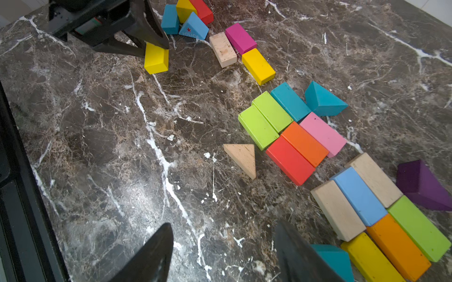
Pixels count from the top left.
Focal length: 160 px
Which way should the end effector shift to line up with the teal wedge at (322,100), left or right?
right
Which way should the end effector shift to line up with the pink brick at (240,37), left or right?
right
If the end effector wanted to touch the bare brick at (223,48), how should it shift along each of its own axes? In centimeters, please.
left: 0.6, up: 9.8, forward: 25.2
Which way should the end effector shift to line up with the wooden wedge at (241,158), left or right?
right
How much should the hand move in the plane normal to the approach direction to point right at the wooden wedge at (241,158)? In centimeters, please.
right: 2.0, down: 2.2
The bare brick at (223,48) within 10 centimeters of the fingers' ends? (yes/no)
no
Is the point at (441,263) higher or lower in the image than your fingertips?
lower
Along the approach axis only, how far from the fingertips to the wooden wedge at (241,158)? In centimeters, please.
10.8
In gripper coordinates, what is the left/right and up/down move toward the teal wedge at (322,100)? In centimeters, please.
right: 13.4, up: 3.5
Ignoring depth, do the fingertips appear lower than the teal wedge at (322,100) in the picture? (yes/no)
yes
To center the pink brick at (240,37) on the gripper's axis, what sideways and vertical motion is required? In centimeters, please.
right: 2.5, up: 11.4
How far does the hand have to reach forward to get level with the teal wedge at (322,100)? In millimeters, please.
159
